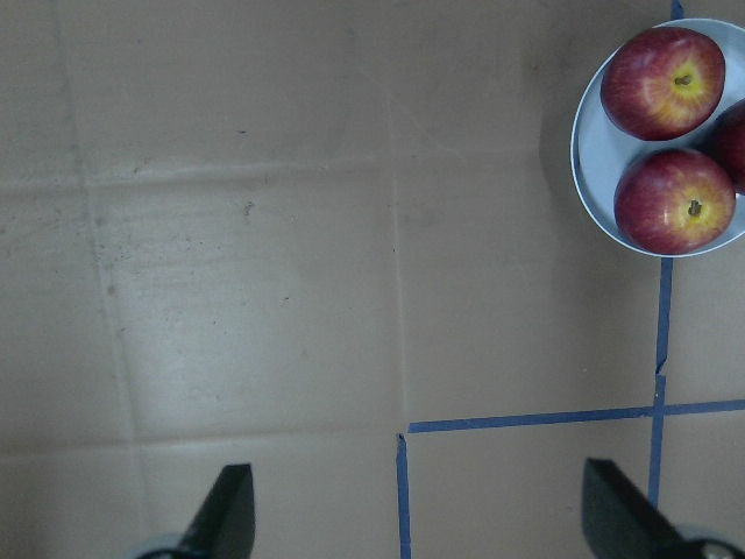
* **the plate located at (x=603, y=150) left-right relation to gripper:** right
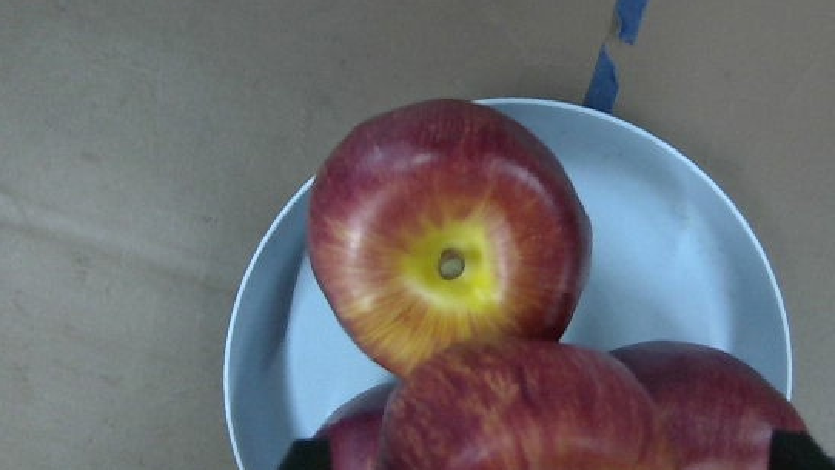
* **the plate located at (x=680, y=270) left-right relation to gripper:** right
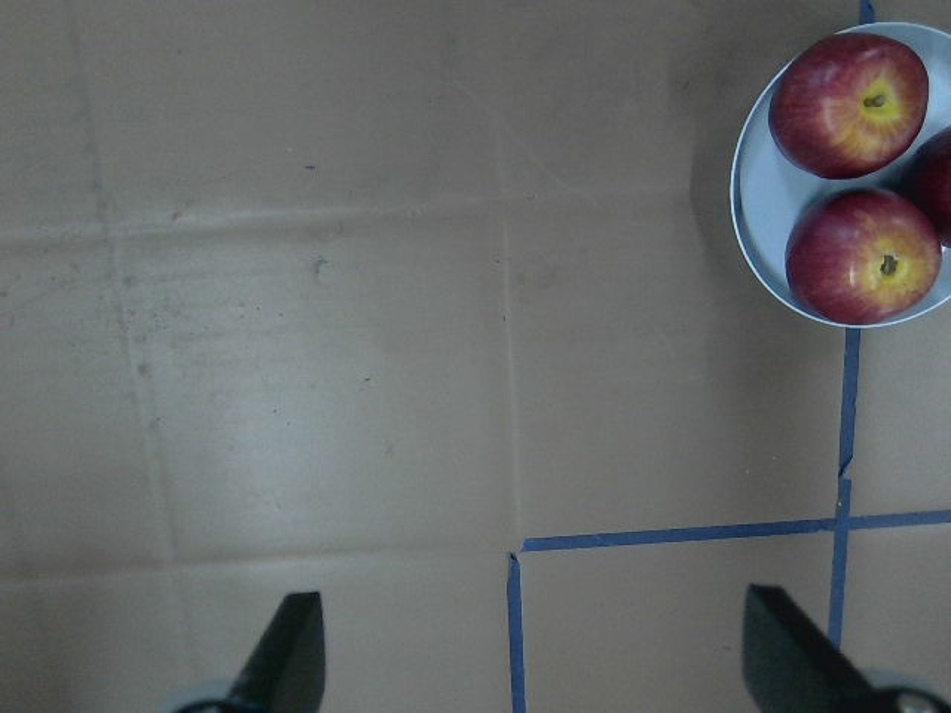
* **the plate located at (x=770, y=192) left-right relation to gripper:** right
